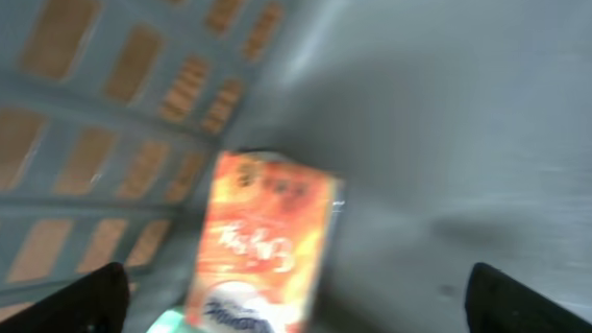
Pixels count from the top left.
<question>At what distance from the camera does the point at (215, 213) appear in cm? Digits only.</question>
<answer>14.4</answer>
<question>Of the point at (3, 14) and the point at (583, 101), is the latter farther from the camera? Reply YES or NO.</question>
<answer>YES</answer>
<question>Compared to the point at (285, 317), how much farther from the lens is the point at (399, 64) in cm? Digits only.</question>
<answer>2.7</answer>
